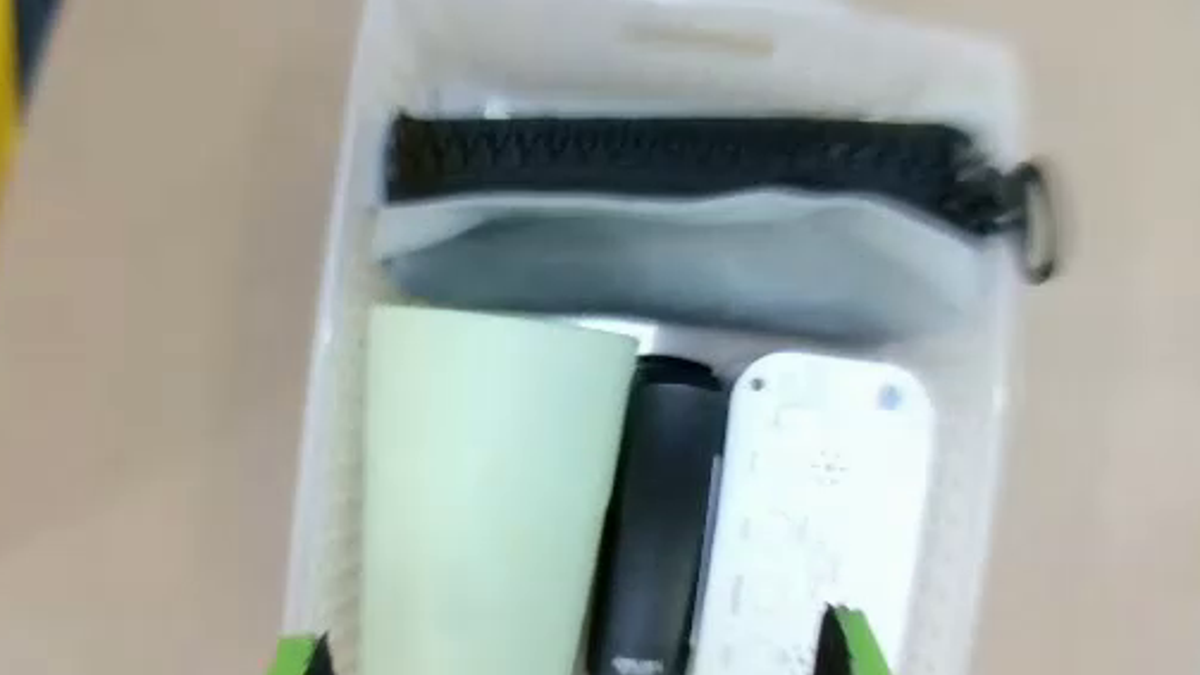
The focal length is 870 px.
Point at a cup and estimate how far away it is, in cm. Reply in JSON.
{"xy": [492, 409], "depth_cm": 24.9}
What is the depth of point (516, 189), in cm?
23.8
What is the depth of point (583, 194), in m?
0.23
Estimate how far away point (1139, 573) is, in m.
0.31
